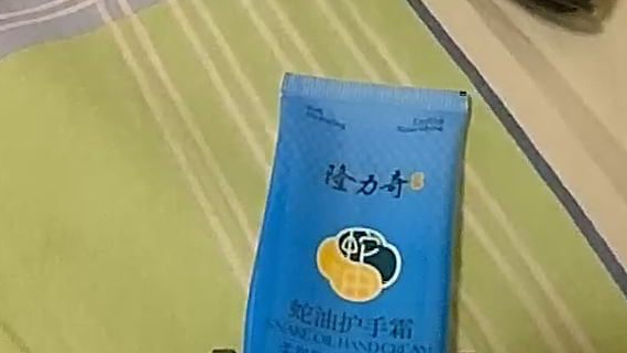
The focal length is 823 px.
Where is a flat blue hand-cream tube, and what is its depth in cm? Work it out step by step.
Location: (353, 286)
Edges: (244, 330), (447, 349)
Span in pixels = √((447 − 244)² + (349 − 330)²) = 204 px
Real span ≈ 4.0 cm
Distance = focal length × real span / span in pixels = 823 × 4.0 / 204 = 16.1 cm
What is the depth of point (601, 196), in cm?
18.9
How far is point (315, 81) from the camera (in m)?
0.199
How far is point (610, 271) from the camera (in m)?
0.180
